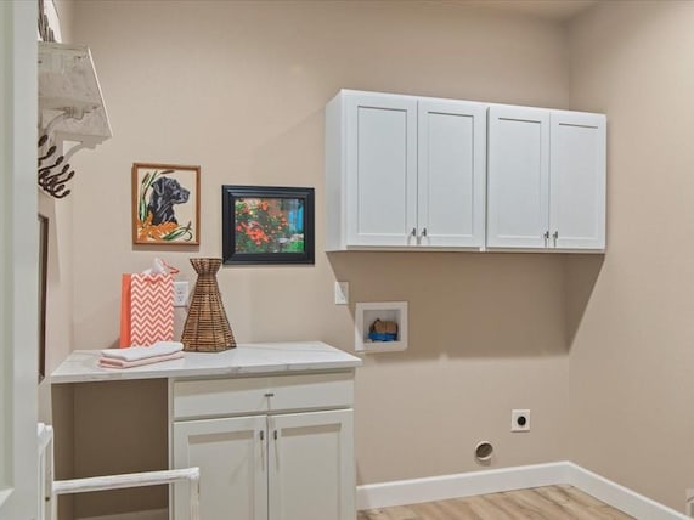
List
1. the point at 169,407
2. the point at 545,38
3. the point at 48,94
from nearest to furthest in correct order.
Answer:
the point at 48,94 → the point at 169,407 → the point at 545,38

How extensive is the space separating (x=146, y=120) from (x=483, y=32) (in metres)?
1.89

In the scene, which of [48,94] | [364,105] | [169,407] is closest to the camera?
[48,94]

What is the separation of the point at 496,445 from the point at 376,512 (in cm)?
78

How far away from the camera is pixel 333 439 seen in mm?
2361

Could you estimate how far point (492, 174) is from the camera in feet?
9.68

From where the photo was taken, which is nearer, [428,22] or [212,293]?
[212,293]

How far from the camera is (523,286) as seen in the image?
336 centimetres

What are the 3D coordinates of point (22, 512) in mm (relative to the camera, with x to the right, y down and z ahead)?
(-505, 393, 911)

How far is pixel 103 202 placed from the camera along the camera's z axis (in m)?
2.68

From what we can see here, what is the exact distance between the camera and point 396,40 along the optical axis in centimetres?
313

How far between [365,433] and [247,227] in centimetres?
123

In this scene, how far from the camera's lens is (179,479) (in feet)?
6.26

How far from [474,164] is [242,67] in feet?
4.08

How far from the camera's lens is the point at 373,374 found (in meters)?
3.08

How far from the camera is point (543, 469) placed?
132 inches

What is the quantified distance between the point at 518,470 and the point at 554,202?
1510 millimetres

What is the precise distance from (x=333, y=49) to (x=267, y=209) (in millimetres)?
908

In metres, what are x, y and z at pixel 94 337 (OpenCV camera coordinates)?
(-1.15, 0.35, 2.66)

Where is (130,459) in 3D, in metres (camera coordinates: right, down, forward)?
(-0.99, 0.92, 2.69)

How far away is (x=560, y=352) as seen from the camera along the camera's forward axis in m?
3.42

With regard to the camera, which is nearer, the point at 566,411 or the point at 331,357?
the point at 331,357
